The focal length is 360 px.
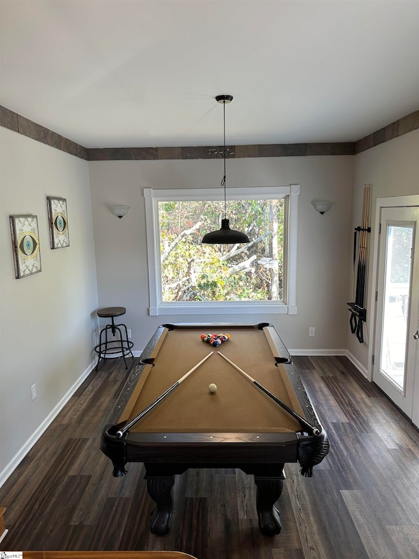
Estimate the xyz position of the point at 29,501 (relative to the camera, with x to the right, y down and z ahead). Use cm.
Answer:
(-127, 156, 257)

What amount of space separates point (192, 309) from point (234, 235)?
7.79 feet

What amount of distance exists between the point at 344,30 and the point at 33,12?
55.0 inches

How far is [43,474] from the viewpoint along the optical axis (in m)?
2.84

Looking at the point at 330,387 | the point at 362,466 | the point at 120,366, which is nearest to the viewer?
the point at 362,466

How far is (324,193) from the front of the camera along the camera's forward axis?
4.79 meters

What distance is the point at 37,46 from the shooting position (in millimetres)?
1849

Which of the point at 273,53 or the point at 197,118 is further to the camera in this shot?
the point at 197,118

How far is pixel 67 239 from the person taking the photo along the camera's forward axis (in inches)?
162

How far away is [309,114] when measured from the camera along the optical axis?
127 inches

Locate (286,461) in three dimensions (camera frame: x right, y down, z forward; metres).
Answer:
(0.40, 0.94, 1.89)

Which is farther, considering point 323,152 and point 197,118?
point 323,152

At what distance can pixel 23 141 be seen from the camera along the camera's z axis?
318 centimetres

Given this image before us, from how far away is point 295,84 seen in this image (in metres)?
2.44

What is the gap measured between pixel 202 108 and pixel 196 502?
2986 millimetres

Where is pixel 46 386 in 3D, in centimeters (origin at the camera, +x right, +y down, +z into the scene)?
(-159, 104, 354)

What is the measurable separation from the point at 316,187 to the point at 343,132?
85cm

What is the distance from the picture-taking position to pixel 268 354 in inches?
120

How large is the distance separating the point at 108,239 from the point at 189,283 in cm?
127

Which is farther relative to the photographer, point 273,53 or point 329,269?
point 329,269

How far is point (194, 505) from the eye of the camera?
251 centimetres

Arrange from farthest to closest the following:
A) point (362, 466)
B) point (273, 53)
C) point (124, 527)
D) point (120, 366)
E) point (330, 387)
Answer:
point (120, 366) → point (330, 387) → point (362, 466) → point (124, 527) → point (273, 53)

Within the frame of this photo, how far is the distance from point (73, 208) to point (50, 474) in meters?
2.83
